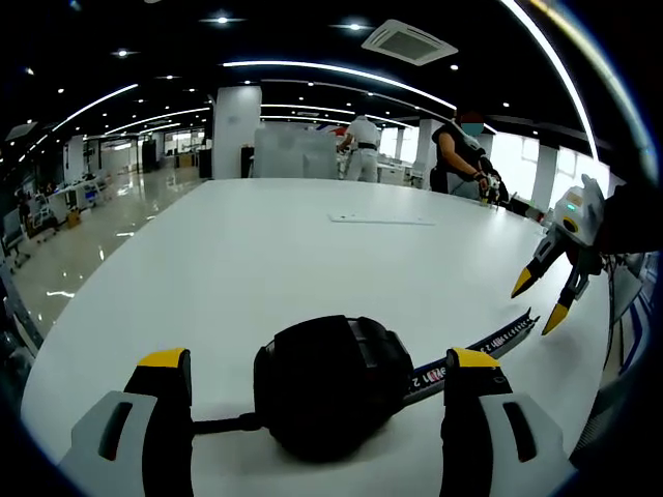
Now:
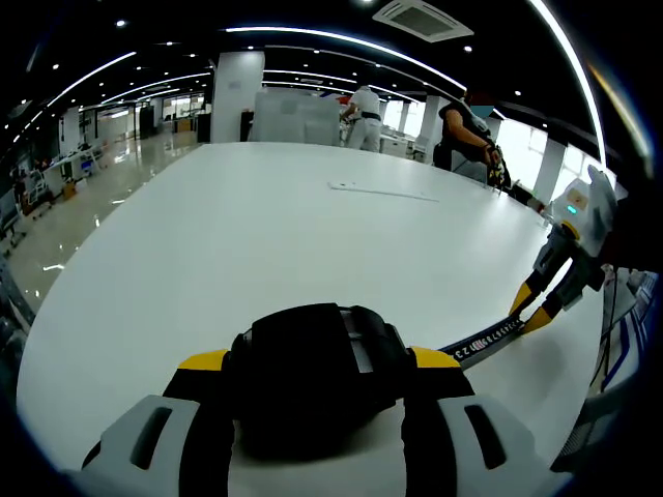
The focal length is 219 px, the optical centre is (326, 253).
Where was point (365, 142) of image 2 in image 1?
[362, 172]
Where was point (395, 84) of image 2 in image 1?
[388, 111]
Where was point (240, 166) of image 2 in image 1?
[244, 201]
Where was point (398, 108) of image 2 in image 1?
[393, 135]
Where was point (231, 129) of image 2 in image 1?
[232, 165]
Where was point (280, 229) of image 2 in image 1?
[286, 260]
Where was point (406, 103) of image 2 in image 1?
[400, 129]
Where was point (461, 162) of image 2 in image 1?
[458, 183]
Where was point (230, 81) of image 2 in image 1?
[229, 116]
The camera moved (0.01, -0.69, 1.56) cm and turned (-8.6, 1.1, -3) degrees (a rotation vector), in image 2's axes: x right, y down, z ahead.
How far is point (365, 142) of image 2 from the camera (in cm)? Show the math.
Same point in image 1: (362, 172)
Lens distortion: too large to triangulate
Depth by eye ≈ 250.2 cm
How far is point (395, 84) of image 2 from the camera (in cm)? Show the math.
Same point in image 1: (388, 111)
Lens distortion: too large to triangulate
Depth by eye ≈ 475.9 cm
